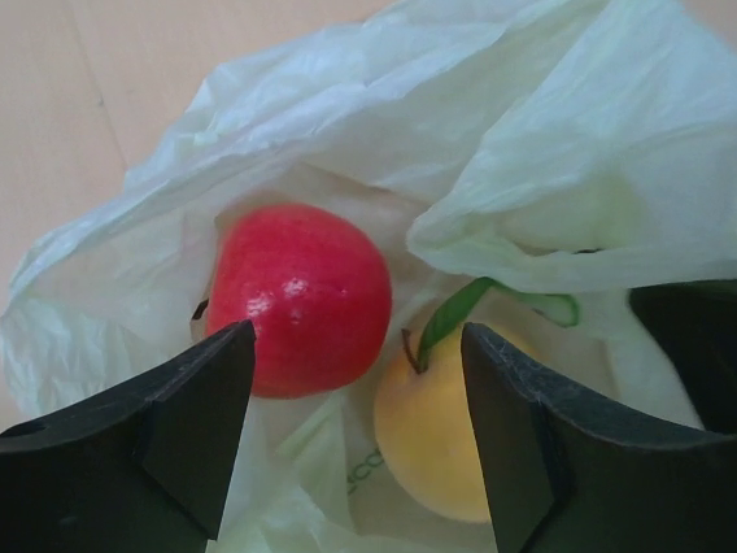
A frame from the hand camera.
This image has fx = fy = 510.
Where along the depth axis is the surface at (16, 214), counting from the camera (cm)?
The camera is 24 centimetres from the surface at (16, 214).
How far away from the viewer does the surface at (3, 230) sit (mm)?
The surface at (3, 230) sits about 241 millimetres away.
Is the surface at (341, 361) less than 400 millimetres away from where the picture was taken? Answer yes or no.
Yes
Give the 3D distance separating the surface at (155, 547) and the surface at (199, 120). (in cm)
I get 19 centimetres.
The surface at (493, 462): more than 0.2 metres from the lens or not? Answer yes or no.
No
